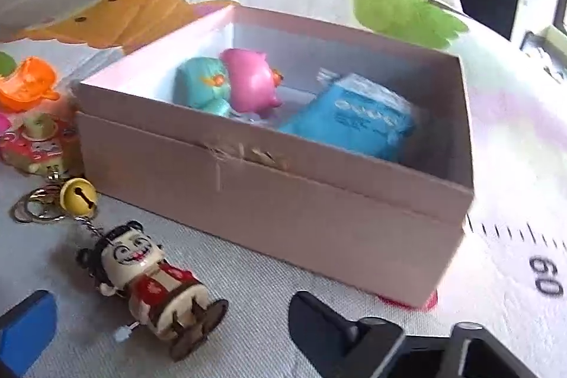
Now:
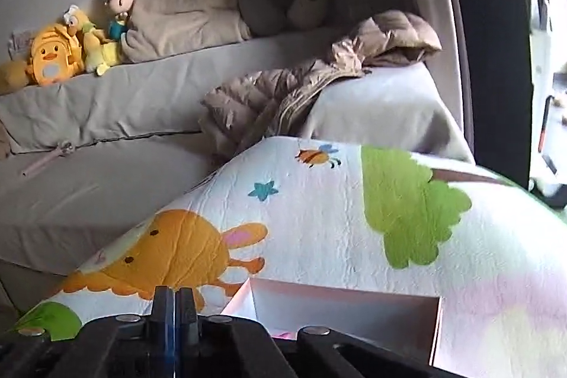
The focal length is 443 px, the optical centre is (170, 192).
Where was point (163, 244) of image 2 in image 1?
[123, 9]
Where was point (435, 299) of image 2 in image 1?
[455, 59]
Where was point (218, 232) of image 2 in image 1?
[187, 3]
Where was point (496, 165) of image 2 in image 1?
hidden
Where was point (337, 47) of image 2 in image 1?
out of view
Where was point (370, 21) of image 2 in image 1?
out of view
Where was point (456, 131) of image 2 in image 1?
out of view
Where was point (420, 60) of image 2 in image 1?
out of view
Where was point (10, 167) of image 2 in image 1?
out of view
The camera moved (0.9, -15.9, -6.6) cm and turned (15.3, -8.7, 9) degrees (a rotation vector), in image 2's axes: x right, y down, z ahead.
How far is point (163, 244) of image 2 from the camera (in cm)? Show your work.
Same point in image 1: (123, 9)
Lens distortion: too large to triangulate
Depth by eye ≈ 65.4 cm
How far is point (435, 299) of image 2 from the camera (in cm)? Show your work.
Same point in image 1: (455, 59)
Lens distortion: too large to triangulate
Depth by eye ≈ 32.5 cm
